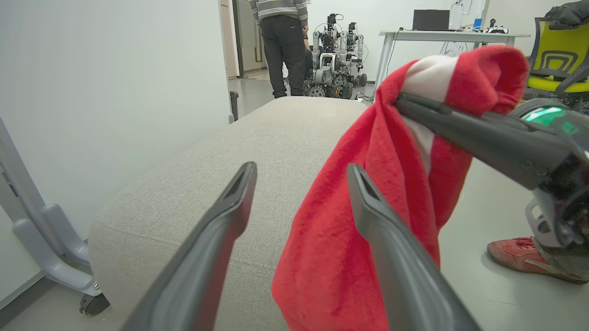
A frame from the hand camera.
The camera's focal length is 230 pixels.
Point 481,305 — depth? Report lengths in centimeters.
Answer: 57.2
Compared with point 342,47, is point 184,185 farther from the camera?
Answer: no
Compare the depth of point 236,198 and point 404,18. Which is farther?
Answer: point 404,18
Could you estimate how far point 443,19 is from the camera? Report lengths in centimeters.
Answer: 207.7
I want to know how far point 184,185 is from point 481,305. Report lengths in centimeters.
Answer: 80.1
